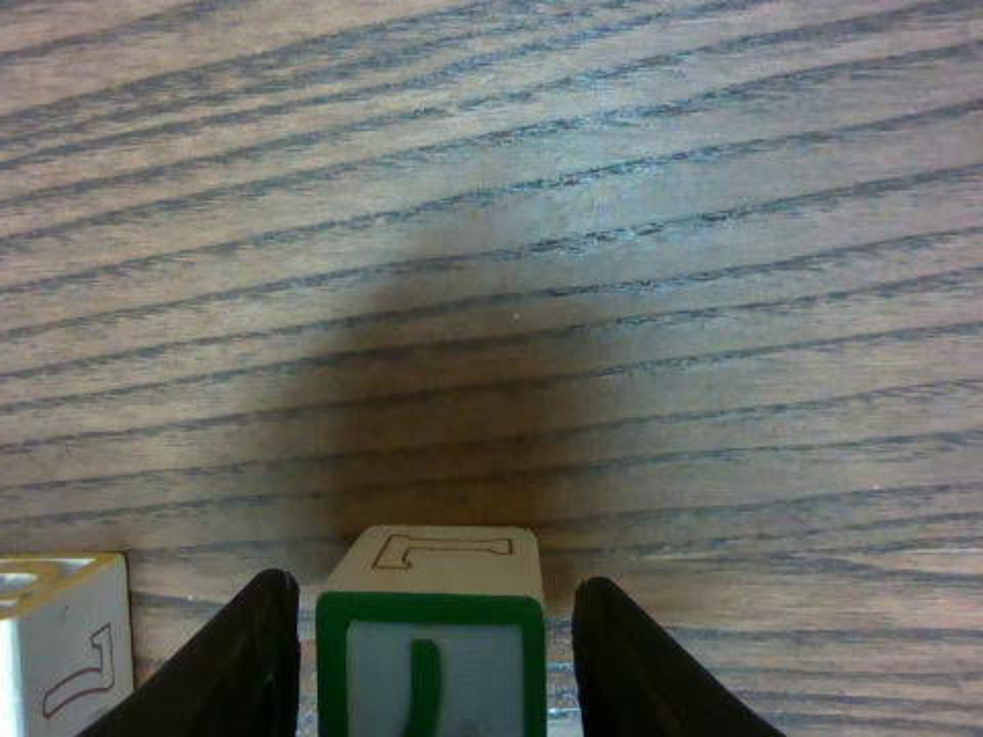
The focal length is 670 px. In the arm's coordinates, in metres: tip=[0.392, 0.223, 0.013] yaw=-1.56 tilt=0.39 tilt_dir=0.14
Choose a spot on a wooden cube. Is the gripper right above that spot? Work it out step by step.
Wooden cube: pixel (433, 600)
Where the gripper would land: (451, 609)
Offset right in the image ≈ -0.001 m
Offset up in the image ≈ 0.009 m
Image right, in the arm's axes = (cos(yaw), sin(yaw)) = (cos(-1.56), sin(-1.56)) = (0.011, -1.000)
Image up, in the arm's axes = (-sin(yaw), cos(yaw)) = (1.000, 0.011)
Move = offset right × image right + offset up × image up = -0.001 × (0.011, -1.000) + 0.009 × (1.000, 0.011) = (0.009, 0.001) m
Target = tip + move = (0.392, 0.223) + (0.009, 0.001) = (0.401, 0.224) m
Distance to move = √(0.009² + 0.001²) = 0.009 m
Lined up (within 0.02 m)? 0.009 < 0.02, so yes
